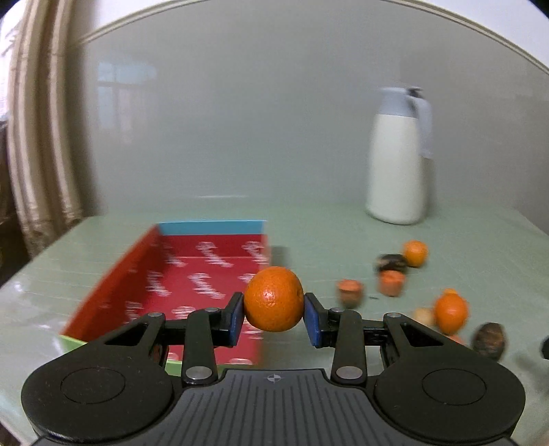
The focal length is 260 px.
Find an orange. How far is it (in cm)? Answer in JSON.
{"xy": [273, 298], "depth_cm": 12.8}
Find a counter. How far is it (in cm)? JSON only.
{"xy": [309, 233], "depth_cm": 43.5}
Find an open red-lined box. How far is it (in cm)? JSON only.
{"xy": [192, 274], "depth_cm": 32.6}
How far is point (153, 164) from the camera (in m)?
0.56
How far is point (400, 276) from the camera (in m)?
0.27
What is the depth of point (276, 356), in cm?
21.0
